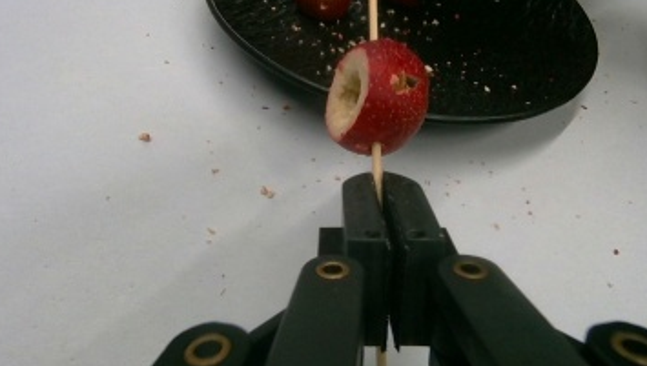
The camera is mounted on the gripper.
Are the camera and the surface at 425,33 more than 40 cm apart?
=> no
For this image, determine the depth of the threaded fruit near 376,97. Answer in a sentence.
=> That's 8.3 cm.
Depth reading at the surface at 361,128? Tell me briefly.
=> Estimated at 8.9 cm.
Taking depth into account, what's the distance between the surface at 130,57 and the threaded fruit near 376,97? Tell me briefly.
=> 14.9 cm or so.
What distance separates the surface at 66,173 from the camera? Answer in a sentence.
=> The surface at 66,173 sits about 14.5 cm away.
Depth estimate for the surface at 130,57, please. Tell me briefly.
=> Depth: 18.6 cm.
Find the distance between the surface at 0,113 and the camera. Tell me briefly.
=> Somewhere near 15.8 cm.
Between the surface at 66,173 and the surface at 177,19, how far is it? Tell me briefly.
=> Straight line: 10.4 cm.
